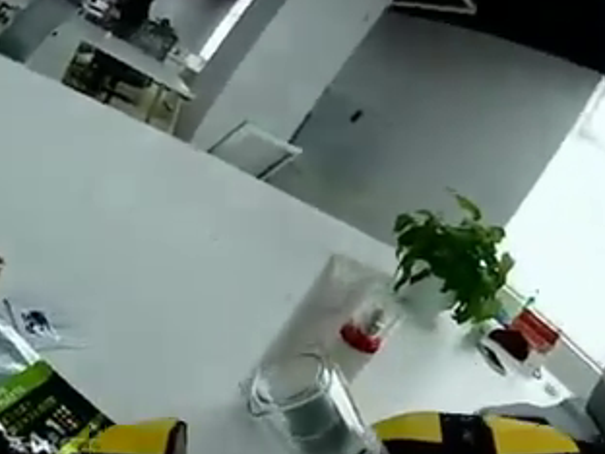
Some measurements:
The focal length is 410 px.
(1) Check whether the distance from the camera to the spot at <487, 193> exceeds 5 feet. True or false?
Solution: True.
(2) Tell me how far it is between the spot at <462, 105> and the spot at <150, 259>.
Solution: 10 feet.
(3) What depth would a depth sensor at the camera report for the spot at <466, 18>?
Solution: 11 feet.
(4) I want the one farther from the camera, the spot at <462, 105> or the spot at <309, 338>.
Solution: The spot at <462, 105>.
